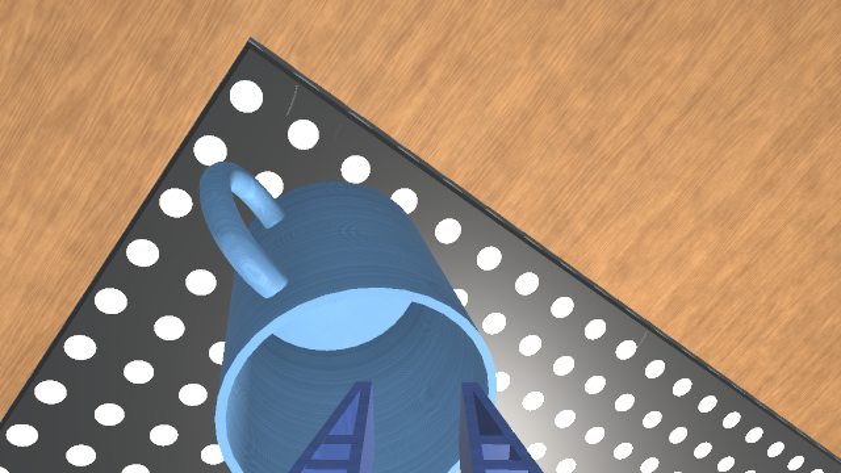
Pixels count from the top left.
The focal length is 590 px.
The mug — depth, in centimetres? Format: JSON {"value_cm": 29}
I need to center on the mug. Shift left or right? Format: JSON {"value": "left"}
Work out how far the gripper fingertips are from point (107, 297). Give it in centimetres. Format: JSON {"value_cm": 22}
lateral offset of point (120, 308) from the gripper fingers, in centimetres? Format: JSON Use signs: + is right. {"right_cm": -13}
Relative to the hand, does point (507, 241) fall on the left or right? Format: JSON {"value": "right"}
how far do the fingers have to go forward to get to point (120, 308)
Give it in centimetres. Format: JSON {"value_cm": 15}
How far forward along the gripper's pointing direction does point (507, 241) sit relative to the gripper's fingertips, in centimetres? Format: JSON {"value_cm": 19}
